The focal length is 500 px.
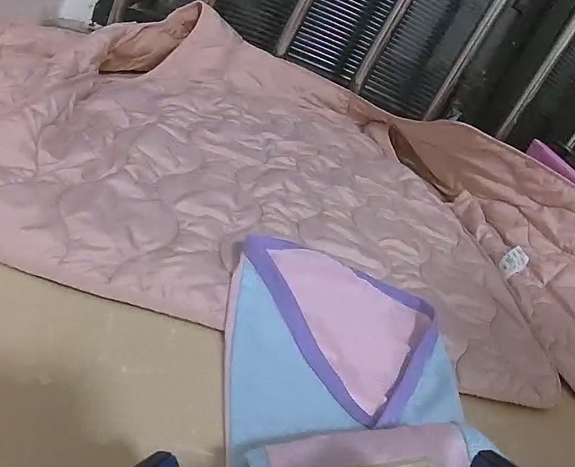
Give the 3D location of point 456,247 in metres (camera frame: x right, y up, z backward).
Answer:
(0.188, -0.011, -0.542)

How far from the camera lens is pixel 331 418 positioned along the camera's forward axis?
26.1cm

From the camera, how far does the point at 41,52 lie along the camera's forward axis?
522 millimetres

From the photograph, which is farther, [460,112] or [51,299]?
[460,112]

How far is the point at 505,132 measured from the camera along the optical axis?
812 mm

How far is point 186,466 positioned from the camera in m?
0.20

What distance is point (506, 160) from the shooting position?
0.63 m

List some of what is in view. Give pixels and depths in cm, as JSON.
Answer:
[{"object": "blue-and-pink garment", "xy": [341, 415], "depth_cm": 26.5}]

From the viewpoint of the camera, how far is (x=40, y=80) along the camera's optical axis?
44.7 centimetres

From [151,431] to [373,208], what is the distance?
36.5cm

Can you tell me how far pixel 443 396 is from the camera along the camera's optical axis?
30.2 centimetres

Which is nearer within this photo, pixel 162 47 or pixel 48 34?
pixel 48 34

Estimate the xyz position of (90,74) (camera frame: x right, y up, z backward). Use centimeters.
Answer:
(-20.2, 17.1, -47.7)

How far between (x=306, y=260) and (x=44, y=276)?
0.19m

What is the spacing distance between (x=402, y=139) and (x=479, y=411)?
50.0 centimetres

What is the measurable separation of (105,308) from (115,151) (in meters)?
0.17

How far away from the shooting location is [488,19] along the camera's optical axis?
0.71 meters
